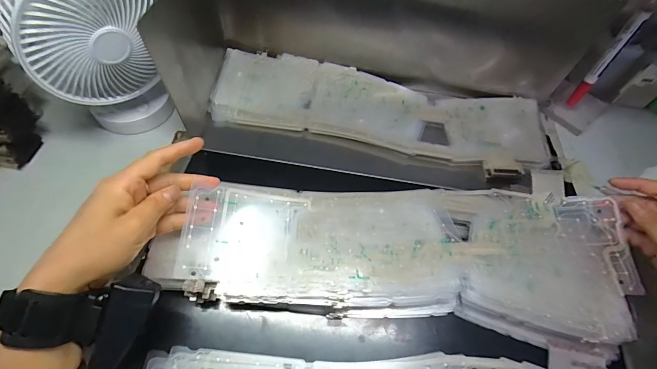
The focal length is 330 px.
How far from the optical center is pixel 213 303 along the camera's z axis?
0.320 m

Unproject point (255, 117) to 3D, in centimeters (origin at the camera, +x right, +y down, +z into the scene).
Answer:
(-10.0, -9.2, 45.4)

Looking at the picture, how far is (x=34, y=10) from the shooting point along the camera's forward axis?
27.9 cm

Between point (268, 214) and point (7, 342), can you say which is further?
point (268, 214)

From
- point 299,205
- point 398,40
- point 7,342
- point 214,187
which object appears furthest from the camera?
point 398,40

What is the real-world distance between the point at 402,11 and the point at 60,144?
46.1 cm

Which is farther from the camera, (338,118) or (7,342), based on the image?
(338,118)

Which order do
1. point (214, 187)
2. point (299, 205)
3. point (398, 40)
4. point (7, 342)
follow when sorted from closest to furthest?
point (7, 342)
point (214, 187)
point (299, 205)
point (398, 40)

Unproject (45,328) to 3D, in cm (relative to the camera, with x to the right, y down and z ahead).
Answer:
(-19.2, 9.8, 22.5)

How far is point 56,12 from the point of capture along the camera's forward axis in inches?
11.43

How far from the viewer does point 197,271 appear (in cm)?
30.5

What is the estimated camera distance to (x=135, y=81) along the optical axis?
15.16 inches

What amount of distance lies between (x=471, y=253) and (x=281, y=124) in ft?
0.931

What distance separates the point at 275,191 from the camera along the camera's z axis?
0.364 meters

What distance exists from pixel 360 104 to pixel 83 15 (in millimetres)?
321

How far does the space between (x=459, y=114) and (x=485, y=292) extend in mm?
256

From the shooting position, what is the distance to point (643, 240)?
0.348m

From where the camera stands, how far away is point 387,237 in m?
0.344

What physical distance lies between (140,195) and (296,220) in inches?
5.71

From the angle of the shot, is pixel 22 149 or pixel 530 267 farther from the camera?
pixel 22 149

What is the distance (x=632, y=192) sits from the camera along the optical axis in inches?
13.35

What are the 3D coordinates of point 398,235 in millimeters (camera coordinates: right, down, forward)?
(74, 54, 347)

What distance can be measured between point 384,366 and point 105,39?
41.4 cm
